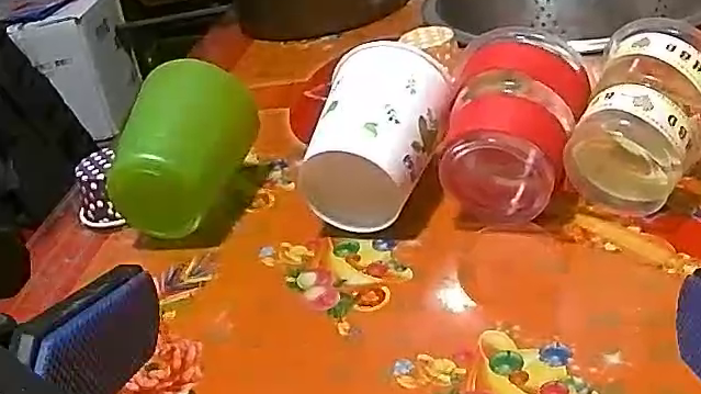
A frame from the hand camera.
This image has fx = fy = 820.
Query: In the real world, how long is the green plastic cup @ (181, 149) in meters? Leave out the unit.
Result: 0.10
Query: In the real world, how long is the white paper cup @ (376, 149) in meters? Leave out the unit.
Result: 0.10
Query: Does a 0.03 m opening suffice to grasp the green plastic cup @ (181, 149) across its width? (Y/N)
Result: N.
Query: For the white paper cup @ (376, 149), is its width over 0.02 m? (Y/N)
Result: Y.
